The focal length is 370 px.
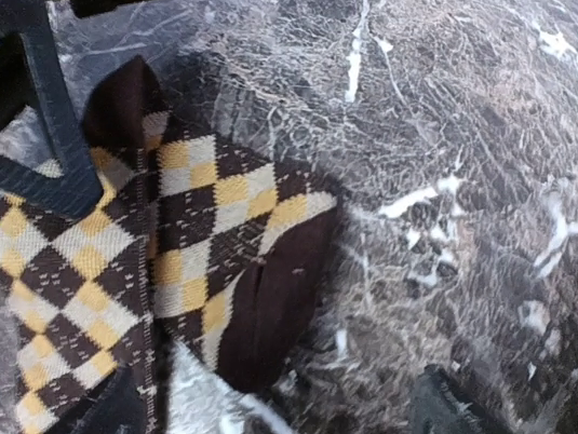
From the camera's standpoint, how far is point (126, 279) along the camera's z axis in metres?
0.126

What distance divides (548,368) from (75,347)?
19.8 cm

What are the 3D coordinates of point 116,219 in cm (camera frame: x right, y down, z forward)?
(-6.6, 0.1, 13.1)

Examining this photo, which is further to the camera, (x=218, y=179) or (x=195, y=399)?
(x=218, y=179)

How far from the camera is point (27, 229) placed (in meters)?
0.125

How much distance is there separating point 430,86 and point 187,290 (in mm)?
142

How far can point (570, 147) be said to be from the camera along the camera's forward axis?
146mm

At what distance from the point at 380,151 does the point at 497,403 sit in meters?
0.115

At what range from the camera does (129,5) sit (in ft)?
0.661

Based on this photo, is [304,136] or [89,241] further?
[304,136]

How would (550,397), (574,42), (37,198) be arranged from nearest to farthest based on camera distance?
(37,198) < (550,397) < (574,42)

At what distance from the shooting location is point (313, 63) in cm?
17.0

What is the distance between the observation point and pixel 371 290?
0.445 ft

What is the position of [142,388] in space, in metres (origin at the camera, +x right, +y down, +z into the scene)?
(-0.057, 0.067, 0.126)

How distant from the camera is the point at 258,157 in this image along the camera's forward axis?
154mm

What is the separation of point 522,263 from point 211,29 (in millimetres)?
193

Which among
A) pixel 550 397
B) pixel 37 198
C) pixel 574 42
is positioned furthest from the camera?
pixel 574 42

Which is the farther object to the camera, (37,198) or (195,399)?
(195,399)

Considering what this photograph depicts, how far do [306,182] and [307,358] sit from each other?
6.5 cm

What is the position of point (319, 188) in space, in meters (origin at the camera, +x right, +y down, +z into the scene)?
(0.011, -0.011, 0.137)

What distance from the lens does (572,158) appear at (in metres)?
0.144

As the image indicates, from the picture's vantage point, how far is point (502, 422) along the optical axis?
0.114 m

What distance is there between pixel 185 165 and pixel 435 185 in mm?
106
